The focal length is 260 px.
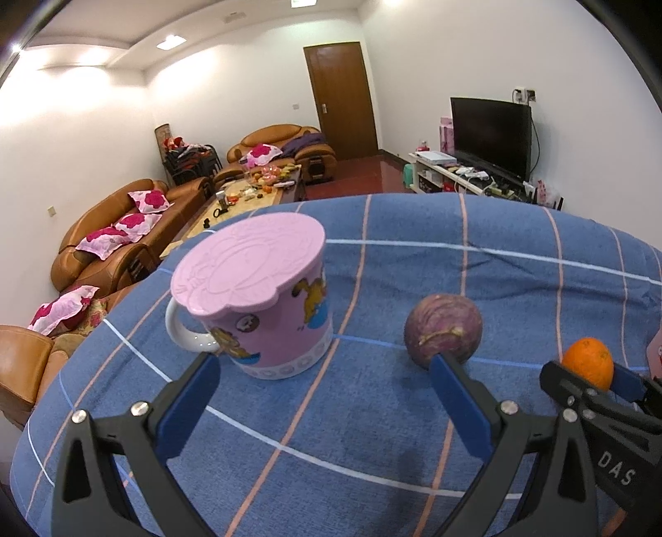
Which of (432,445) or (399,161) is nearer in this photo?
(432,445)

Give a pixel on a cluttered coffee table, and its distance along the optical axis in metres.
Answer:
[253,190], 1.662 metres

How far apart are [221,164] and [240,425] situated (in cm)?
434.8

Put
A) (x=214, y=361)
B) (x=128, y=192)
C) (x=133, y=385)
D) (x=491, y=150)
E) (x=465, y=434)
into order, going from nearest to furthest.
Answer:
(x=465, y=434), (x=214, y=361), (x=133, y=385), (x=491, y=150), (x=128, y=192)

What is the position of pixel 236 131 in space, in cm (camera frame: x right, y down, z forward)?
(-139.2, -241.0, 333.6)

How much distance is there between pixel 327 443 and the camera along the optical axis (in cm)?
12.5

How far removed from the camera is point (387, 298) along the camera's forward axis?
0.204 m

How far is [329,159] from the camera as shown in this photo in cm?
285.1

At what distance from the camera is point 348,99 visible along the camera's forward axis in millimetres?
3283

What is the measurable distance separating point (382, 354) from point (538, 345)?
0.124 metres

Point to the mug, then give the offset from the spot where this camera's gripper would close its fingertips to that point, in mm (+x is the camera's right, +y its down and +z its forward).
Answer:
(257,298), offset (-30, -28, -17)

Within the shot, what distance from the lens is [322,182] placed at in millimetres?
3021

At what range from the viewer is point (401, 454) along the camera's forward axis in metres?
0.111

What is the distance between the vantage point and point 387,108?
2.974m

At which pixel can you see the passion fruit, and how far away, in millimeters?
[443,331], 123 millimeters

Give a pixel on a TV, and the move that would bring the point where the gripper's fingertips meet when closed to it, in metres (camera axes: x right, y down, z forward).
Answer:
[490, 136], offset (1.057, -0.957, 1.014)

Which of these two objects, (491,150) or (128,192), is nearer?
(491,150)

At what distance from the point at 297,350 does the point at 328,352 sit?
0.034m

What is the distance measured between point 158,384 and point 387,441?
18.0 centimetres

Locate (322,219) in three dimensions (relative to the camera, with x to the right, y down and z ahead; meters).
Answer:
(-0.002, -0.065, 0.256)

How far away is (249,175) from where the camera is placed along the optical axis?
1.905 metres
